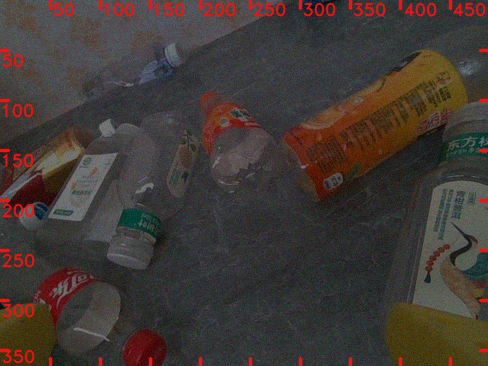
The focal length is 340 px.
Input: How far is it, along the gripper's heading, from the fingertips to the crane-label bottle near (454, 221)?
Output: That'd be 8.2 cm.
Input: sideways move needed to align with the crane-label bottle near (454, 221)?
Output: Maybe 12.5 cm right.
